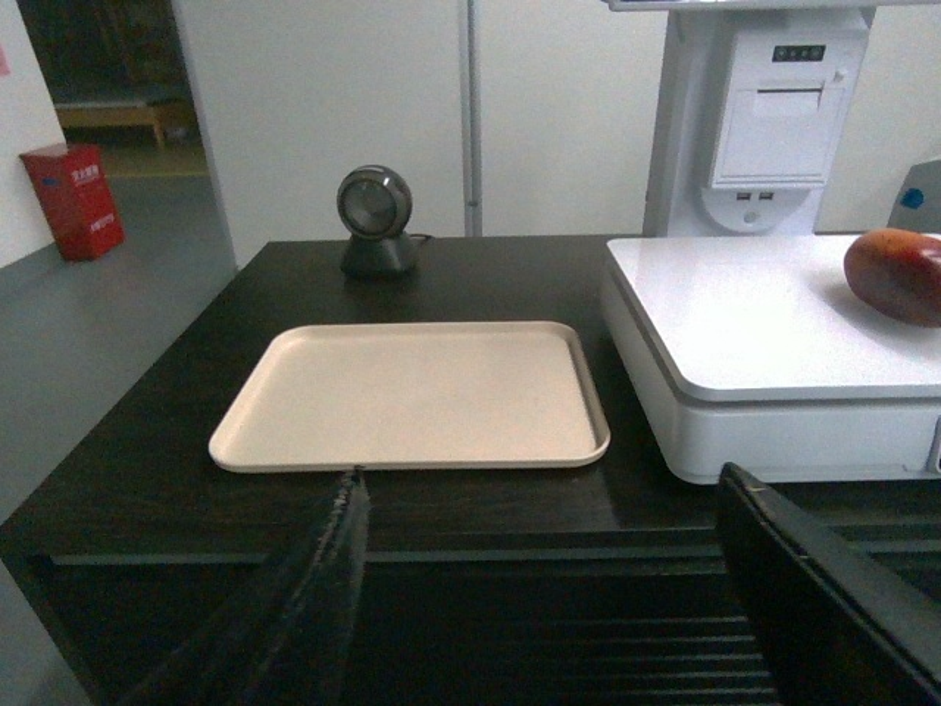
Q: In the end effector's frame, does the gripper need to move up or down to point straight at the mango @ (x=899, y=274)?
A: down
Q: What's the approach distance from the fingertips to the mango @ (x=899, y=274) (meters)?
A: 0.302
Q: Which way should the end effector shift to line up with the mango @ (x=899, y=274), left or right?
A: right
